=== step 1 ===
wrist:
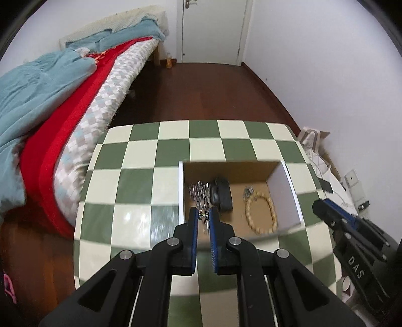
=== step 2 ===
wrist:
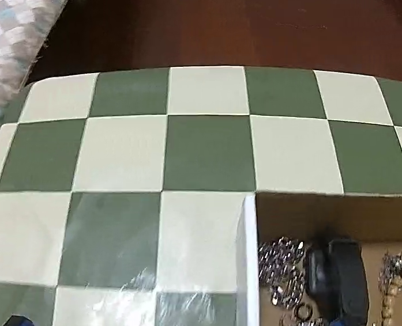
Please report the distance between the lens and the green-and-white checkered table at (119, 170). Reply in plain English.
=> The estimated depth of the green-and-white checkered table at (119, 170) from the camera is 28.3 cm.
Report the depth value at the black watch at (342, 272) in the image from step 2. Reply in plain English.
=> The camera sees the black watch at (342, 272) in the image from step 2 at a depth of 18.8 cm.
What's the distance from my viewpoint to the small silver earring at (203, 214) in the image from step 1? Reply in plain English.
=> The image puts the small silver earring at (203, 214) in the image from step 1 at a depth of 24.7 cm.
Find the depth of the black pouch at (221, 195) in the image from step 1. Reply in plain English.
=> The black pouch at (221, 195) in the image from step 1 sits 22.3 cm from the camera.
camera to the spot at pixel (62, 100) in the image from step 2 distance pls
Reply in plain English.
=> Measured from the camera, the spot at pixel (62, 100) in the image from step 2 is 32.8 cm away.
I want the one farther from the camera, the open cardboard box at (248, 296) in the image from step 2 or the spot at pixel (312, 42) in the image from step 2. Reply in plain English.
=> Given the open cardboard box at (248, 296) in the image from step 2 and the spot at pixel (312, 42) in the image from step 2, the farther one from the lens is the spot at pixel (312, 42) in the image from step 2.
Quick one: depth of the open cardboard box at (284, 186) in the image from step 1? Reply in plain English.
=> The distance between the lens and the open cardboard box at (284, 186) in the image from step 1 is 23.3 cm.
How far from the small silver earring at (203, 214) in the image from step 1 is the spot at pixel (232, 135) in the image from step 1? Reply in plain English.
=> From the spot at pixel (232, 135) in the image from step 1 to the small silver earring at (203, 214) in the image from step 1 it is 21.0 cm.
